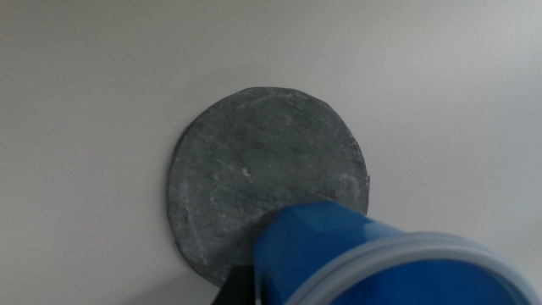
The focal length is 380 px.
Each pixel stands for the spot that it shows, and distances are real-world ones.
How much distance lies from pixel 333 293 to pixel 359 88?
3.55 inches

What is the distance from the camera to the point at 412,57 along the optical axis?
0.18 metres

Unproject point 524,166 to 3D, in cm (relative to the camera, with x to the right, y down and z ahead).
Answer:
(13.3, 0.7, 20.2)

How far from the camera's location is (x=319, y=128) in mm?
163

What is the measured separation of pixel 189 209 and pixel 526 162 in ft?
0.57

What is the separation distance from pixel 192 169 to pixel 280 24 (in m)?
0.07

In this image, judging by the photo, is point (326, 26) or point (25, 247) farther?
point (326, 26)

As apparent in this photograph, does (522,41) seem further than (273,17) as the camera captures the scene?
Yes

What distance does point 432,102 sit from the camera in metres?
0.19

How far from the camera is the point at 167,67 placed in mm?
149

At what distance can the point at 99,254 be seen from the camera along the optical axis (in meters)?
0.14

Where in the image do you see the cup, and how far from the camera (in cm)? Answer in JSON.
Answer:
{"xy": [340, 246], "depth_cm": 14.2}

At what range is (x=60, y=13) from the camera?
139 mm

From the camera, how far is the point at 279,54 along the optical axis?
0.529 feet

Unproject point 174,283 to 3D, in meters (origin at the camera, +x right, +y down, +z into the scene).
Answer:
(-0.037, 0.051, 0.150)

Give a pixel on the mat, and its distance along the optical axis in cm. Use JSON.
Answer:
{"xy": [253, 161], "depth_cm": 15.2}

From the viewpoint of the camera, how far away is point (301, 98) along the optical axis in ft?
0.53

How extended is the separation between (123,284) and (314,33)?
0.419ft
